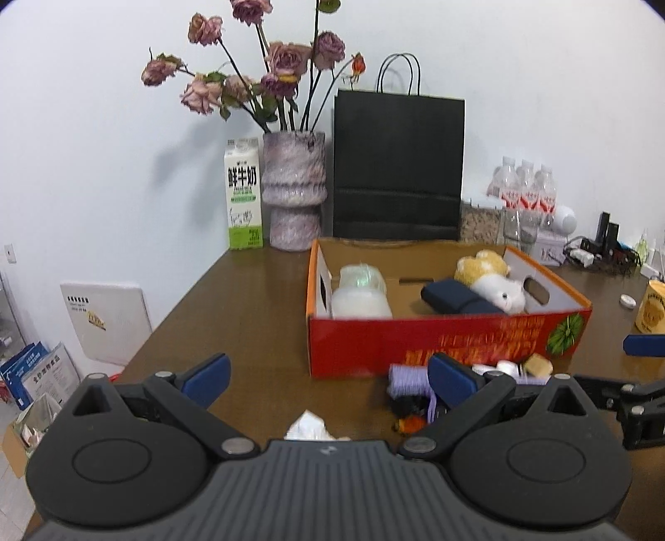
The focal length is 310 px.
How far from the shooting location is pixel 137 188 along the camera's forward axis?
0.705 m

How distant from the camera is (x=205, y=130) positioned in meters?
0.645

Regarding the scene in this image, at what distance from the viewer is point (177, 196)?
0.712m

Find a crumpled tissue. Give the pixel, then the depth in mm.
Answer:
(310, 427), 222 mm

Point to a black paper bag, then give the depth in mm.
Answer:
[397,165], 562 mm

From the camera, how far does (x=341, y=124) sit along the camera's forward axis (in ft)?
1.764

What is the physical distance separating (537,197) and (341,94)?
1.715 feet

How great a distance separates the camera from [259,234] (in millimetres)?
649

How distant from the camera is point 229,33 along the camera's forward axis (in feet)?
1.778

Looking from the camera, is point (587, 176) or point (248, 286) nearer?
point (248, 286)

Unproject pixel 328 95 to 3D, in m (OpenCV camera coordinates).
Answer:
(-0.002, -0.404, 0.604)

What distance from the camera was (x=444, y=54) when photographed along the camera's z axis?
0.545m

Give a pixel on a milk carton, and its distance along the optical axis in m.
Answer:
(243, 196), 0.609 m

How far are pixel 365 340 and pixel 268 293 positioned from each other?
0.233m

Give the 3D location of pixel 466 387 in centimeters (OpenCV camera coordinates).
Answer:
(5.1, 4.0, 10.2)

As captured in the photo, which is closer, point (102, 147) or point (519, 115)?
point (519, 115)

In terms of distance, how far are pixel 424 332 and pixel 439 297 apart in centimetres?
11.1

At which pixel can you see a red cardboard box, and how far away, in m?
(437, 339), 0.267 m

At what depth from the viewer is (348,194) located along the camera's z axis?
587 mm

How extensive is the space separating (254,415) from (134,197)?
75.1 cm

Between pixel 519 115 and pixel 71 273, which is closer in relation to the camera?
pixel 519 115
